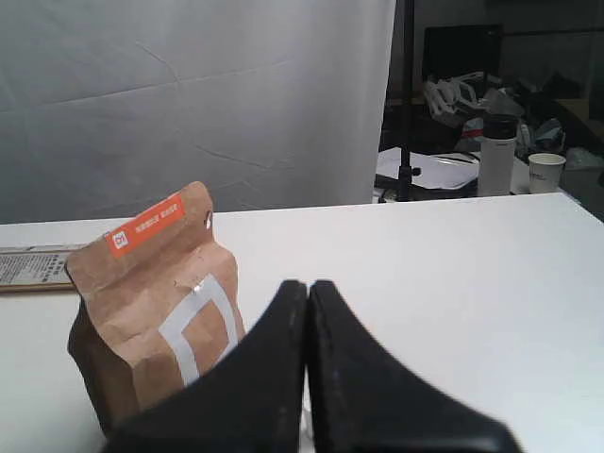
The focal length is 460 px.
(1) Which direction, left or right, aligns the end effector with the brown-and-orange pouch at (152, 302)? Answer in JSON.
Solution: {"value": "left"}
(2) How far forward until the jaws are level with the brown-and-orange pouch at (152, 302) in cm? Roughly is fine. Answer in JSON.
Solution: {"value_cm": 16}
